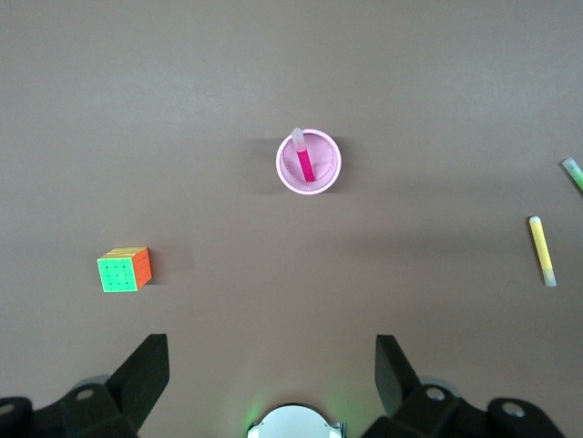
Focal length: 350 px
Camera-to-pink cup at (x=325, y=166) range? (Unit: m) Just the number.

0.573

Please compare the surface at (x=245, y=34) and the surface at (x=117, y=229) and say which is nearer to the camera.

surface at (x=245, y=34)

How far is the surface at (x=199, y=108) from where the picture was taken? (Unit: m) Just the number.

0.568

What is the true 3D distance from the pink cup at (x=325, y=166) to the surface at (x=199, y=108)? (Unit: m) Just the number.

0.223

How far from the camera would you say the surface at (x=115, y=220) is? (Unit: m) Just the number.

0.618

